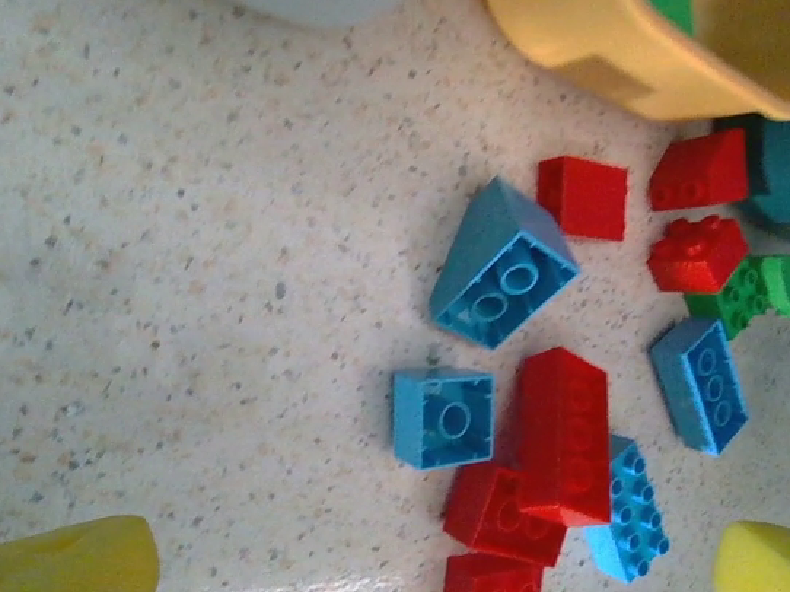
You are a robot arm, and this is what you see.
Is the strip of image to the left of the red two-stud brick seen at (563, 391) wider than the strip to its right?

Yes

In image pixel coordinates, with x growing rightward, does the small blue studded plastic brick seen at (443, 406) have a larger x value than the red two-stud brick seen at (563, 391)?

No

